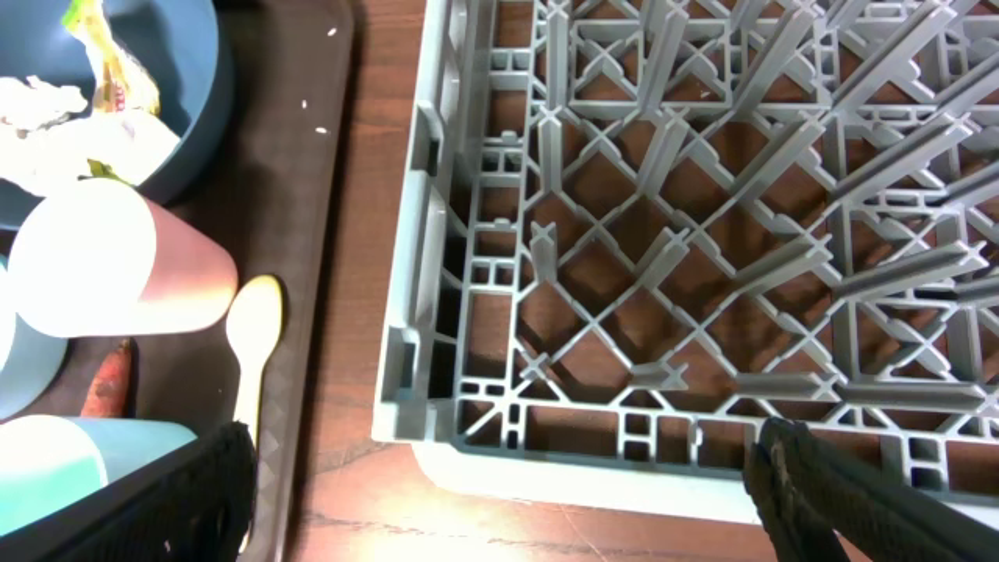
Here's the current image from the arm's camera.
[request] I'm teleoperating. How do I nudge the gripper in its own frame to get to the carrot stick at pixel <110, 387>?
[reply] 22.5 cm to the left, 10.8 cm down, 16.6 cm forward.
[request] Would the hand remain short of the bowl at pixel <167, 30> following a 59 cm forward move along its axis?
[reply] No.
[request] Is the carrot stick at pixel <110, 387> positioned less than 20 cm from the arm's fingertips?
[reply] No.
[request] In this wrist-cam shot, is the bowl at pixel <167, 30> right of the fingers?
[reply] No.
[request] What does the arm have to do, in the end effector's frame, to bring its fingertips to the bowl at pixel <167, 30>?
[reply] 23.0 cm to the left, 8.4 cm up, 31.7 cm forward.
